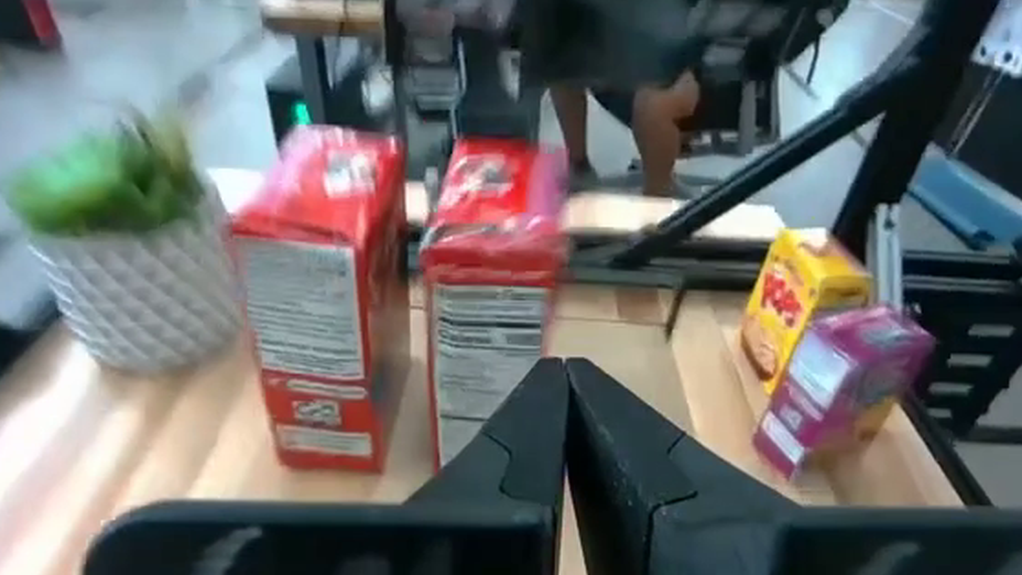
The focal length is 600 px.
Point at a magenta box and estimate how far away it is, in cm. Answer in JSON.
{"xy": [863, 350], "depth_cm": 37.1}
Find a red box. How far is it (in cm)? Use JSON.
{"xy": [321, 222], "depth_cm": 18.1}
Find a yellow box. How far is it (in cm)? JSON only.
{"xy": [814, 284], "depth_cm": 43.9}
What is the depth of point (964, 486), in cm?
44.0
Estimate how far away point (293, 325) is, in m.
0.195
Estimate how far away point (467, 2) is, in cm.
24.6
